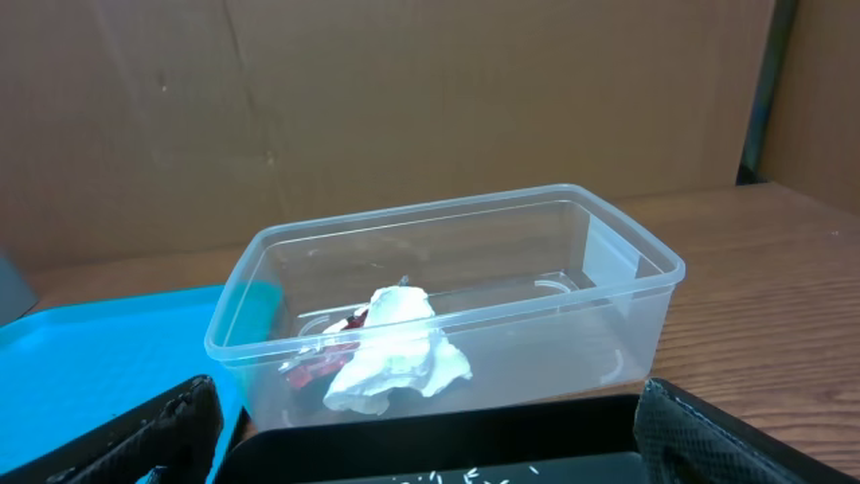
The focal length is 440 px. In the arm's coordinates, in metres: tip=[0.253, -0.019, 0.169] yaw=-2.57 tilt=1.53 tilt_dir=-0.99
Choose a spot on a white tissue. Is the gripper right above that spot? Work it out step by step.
White tissue: at (410, 358)
Where the gripper would land: below the image
Error right in the image ≈ -0.024 m
Error up in the image ≈ 0.150 m
Image right, in the arm's axes = (cos(yaw), sin(yaw)) = (cos(-2.57), sin(-2.57)) = (-0.841, -0.541)
Image up, in the arm's axes = (-sin(yaw), cos(yaw)) = (0.541, -0.841)
Move = error right * image right + error up * image up = -0.024 * (-0.841, -0.541) + 0.150 * (0.541, -0.841) = (0.101, -0.113) m
Target = tip + move = (0.253, -0.019) + (0.101, -0.113) = (0.354, -0.132) m
Length of the move = sqrt(0.101^2 + (-0.113)^2) = 0.152 m
Lined up (within 0.02 m)? 0.152 >= 0.02, so no
